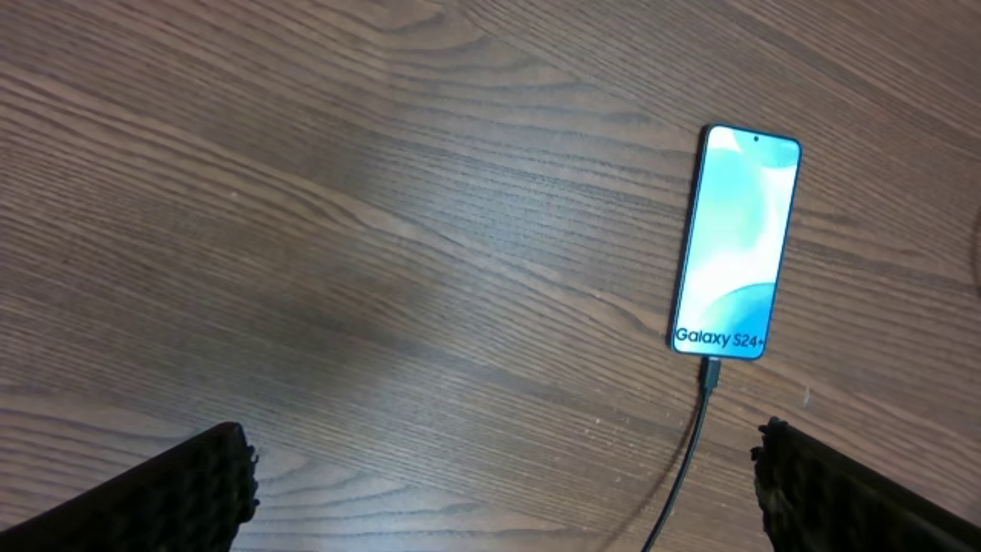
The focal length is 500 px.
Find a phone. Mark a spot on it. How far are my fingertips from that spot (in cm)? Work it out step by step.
Where the fingertips would meet: at (486, 453), depth ≈ 9.5 cm
Phone: at (751, 158), depth ≈ 33.7 cm
Ahead = object depth − fingertip depth = 33.7 − 9.5 = 24.2 cm
Right of the fingertips ≈ 17.8 cm
Down from the fingertips ≈ -11.4 cm
Straight-line distance = √(ahead² + right² + down²) = √(24.2² + 17.8² + (-11.4)²) = 32.1 cm
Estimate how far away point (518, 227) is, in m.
0.319
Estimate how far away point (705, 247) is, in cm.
33.9
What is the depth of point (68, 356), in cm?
27.7
